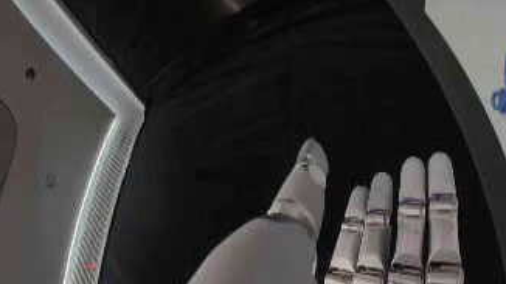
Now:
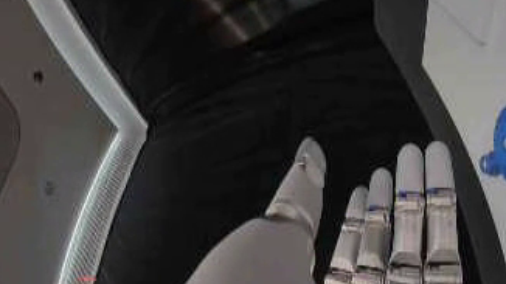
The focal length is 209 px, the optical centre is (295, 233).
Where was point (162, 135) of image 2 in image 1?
[159, 114]
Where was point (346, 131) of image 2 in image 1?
[348, 92]
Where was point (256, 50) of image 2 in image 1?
[250, 19]
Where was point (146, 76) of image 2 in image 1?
[140, 58]
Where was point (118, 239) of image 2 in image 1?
[122, 224]
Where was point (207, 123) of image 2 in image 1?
[204, 97]
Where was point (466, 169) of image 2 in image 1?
[476, 112]
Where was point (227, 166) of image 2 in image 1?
[227, 137]
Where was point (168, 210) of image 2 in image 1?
[169, 188]
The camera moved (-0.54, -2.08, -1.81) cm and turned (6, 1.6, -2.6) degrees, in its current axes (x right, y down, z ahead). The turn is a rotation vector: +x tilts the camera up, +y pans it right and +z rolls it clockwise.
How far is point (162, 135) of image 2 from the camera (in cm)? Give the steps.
In image 1: (159, 114)
Lens distortion: too large to triangulate
Depth by eye ≈ 128.3 cm
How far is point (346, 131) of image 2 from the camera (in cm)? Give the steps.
In image 1: (348, 92)
Lens distortion: too large to triangulate
Depth by eye ≈ 77.8 cm
